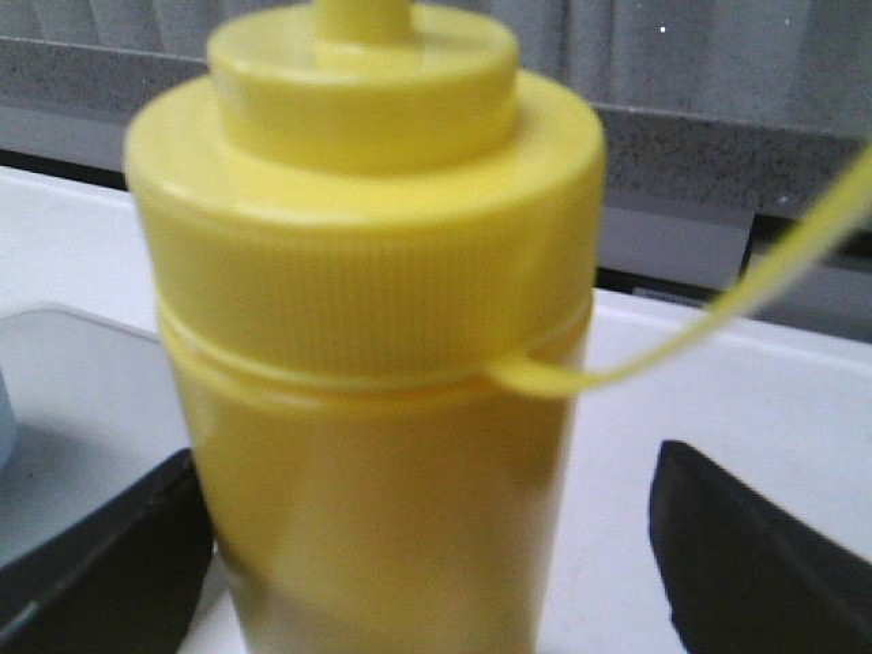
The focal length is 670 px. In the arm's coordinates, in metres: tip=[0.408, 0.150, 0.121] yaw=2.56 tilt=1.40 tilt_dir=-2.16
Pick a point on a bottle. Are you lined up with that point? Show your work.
Bottle: at (371, 198)
Where the gripper would land if lowered vertically: (449, 495)
Offset right in the picture ≈ -0.006 m
Offset up in the picture ≈ -0.023 m, after correcting for the viewing angle (in raw pixels, the point is above the landing spot)
Picture right, in the arm's axes = (cos(yaw), sin(yaw)) = (cos(2.56), sin(2.56)) = (-0.836, 0.549)
Picture up, in the arm's axes = (-sin(yaw), cos(yaw)) = (-0.549, -0.836)
Move = offset right × picture right + offset up × picture up = -0.006 × (-0.836, 0.549) + (-0.023) × (-0.549, -0.836) = (0.018, 0.016) m
Goal = tip + move = (0.408, 0.150) + (0.018, 0.016) = (0.426, 0.166) m
Distance to move = √(0.018² + 0.016²) = 0.024 m
Lined up (within 0.02 m)? 0.024 ≥ 0.02, so no
